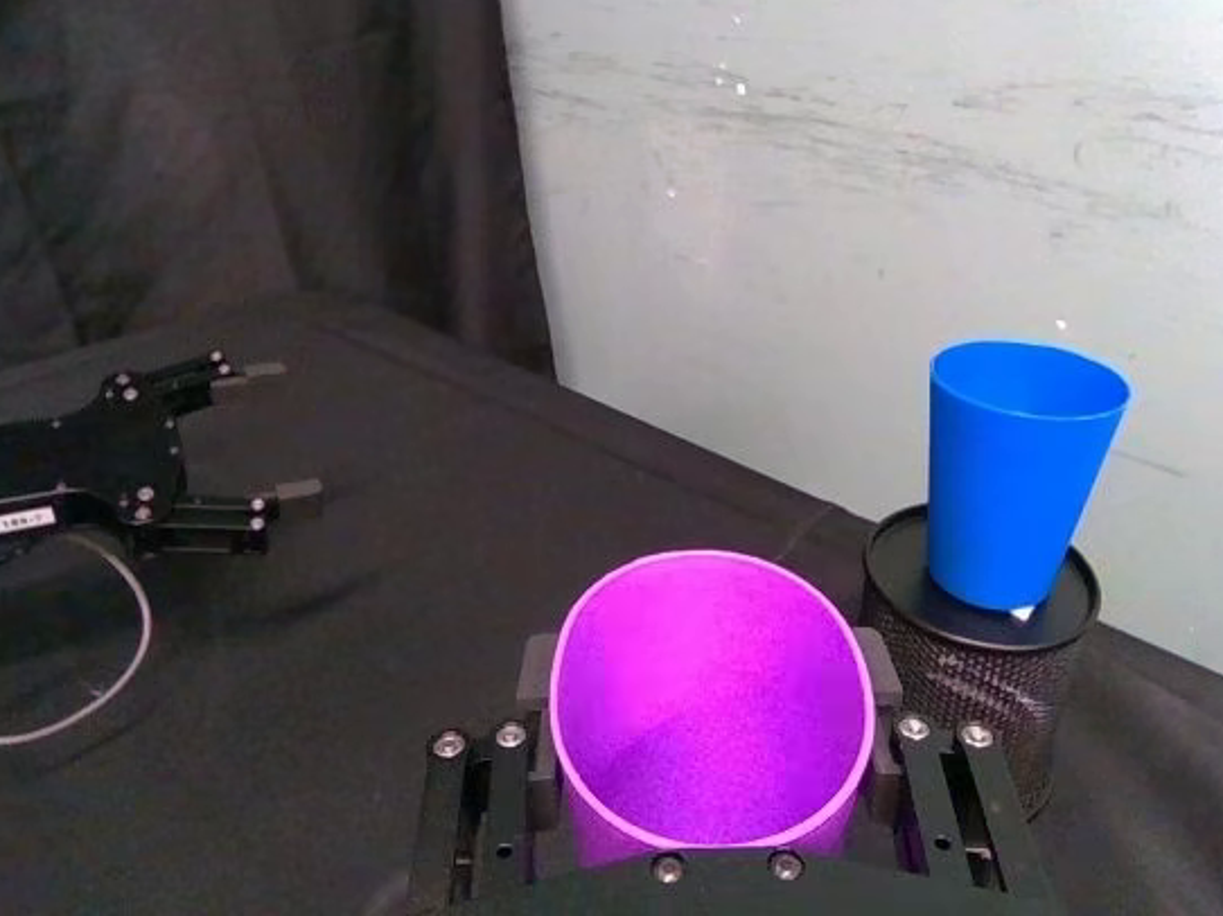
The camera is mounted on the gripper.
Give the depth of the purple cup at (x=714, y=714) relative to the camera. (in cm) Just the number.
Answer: 17
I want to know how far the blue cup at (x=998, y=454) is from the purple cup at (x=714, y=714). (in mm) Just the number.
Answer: 156
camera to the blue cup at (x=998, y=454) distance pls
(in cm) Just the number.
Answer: 28
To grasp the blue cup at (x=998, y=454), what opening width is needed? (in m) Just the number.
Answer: 0.05
